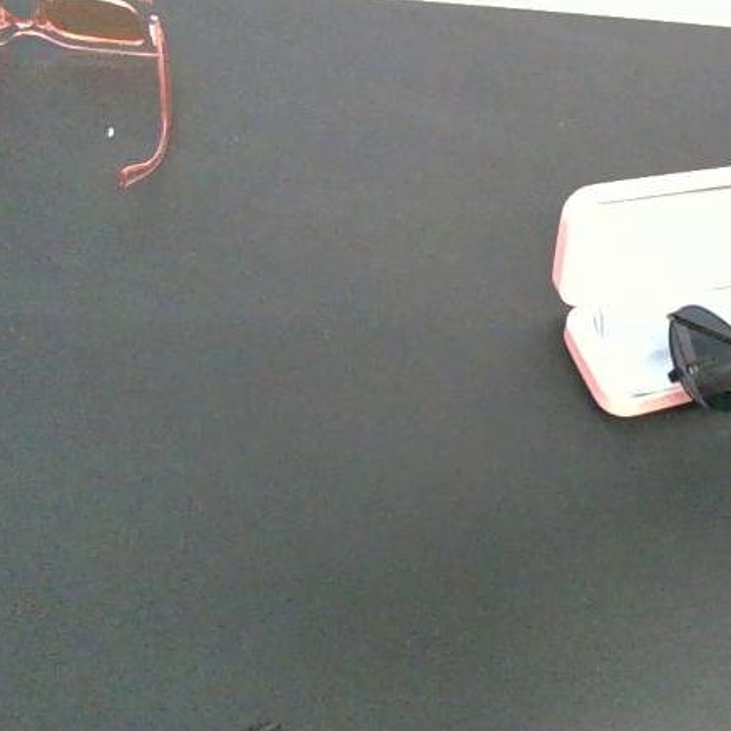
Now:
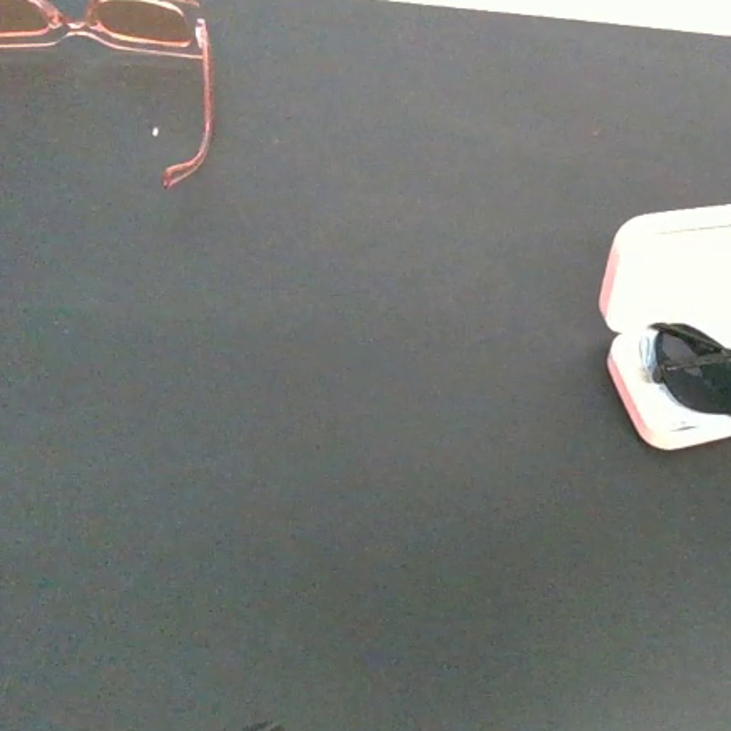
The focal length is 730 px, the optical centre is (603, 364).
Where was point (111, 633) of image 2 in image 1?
[75, 641]
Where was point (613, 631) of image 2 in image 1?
[589, 621]
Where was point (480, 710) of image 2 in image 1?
[457, 704]
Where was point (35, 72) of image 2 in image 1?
out of view
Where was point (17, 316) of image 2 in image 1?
out of view
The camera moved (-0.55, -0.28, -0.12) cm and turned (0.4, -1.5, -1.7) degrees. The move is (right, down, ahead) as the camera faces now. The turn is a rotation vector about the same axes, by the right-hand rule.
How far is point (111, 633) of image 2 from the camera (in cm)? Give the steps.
Match in image 1: (75, 641)
Lens distortion: too large to triangulate
Depth by eye ≈ 26.5 cm
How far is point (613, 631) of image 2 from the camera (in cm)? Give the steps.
Match in image 1: (589, 621)
Lens distortion: small
Without the rotation = (589, 621) rotated by (-0.4, 1.5, 1.7) degrees = (600, 626)
Shift in x = 600 - 613 = -13 px
Pixels from centre = 600 - 603 = -3 px
Depth = (focal length * move right - pixels from centre * move ahead) / shift = (730 * (-0.55) - (-3) * (-0.12)) / (-13) = (-401.5 - 0.36) / (-13) = -401.86 / (-13) = 30.9 cm
